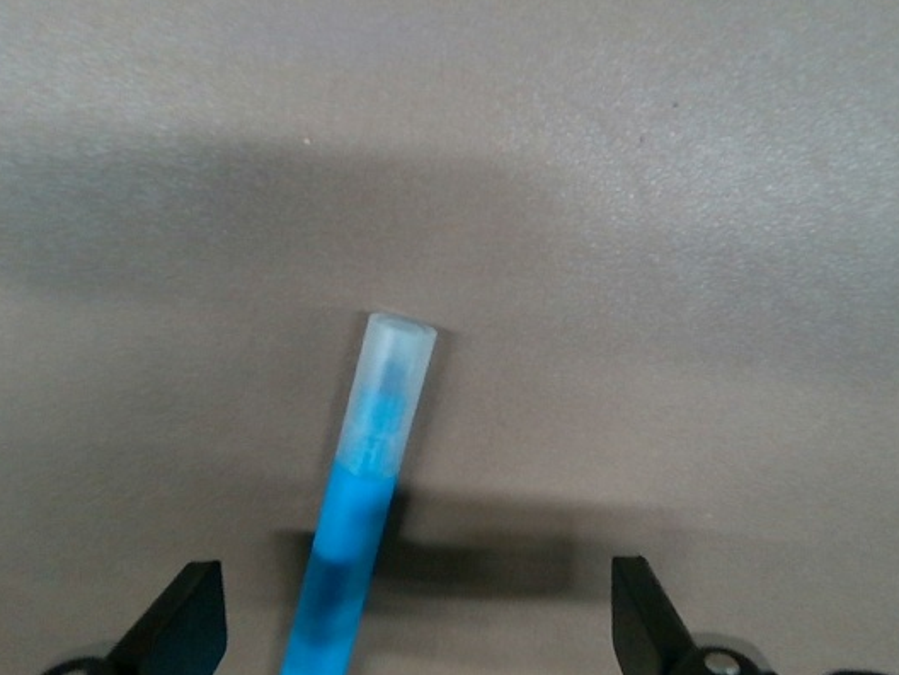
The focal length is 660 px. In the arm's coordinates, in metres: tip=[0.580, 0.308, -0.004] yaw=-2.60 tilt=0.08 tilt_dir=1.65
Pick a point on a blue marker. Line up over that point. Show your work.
Blue marker: pixel (395, 351)
Where the gripper would land: (418, 570)
Offset right in the picture ≈ -0.003 m
Offset up in the picture ≈ 0.058 m
Picture right, in the arm's axes = (cos(yaw), sin(yaw)) = (cos(-2.60), sin(-2.60)) = (-0.857, -0.516)
Picture up, in the arm's axes = (-sin(yaw), cos(yaw)) = (0.516, -0.857)
Move = offset right × picture right + offset up × picture up = -0.003 × (-0.857, -0.516) + 0.058 × (0.516, -0.857) = (0.032, -0.048) m
Target = tip + move = (0.580, 0.308) + (0.032, -0.048) = (0.612, 0.260) m
Length of the move = √(0.032² + (-0.048)²) = 0.058 m
Already lined up (within 0.02 m)? 0.058 ≥ 0.02, so no
